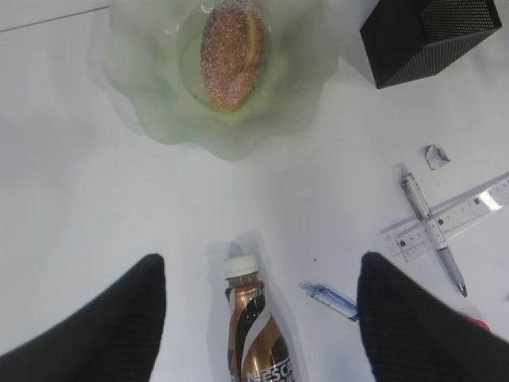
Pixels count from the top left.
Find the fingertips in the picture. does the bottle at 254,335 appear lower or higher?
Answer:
lower
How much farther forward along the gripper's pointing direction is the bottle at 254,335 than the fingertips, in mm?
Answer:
171
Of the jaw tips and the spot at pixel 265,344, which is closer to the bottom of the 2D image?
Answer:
the spot at pixel 265,344
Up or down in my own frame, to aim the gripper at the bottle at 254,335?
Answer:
down
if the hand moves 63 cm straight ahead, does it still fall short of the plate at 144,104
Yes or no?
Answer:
no
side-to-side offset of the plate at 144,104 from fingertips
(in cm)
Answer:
left: 10.7
